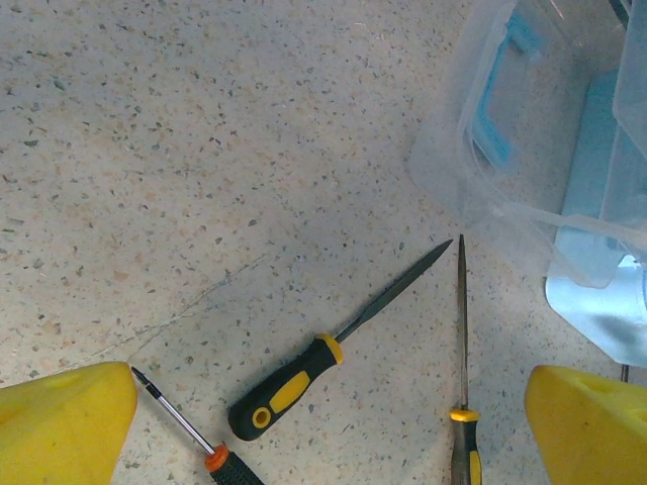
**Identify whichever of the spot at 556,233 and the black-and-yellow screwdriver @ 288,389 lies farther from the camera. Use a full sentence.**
From the camera's viewpoint, the farther of the spot at 556,233 and the black-and-yellow screwdriver @ 288,389 is the spot at 556,233.

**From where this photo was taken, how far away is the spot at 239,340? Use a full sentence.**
From where the picture was taken, the spot at 239,340 is about 181 millimeters away.

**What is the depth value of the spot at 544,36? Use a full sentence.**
The distance from the camera to the spot at 544,36 is 350 millimeters.

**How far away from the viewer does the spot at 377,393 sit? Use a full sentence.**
In camera coordinates, the spot at 377,393 has a depth of 218 millimeters.

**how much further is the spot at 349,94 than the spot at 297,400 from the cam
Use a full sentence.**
From the camera, the spot at 349,94 is more distant than the spot at 297,400 by 51 millimeters.

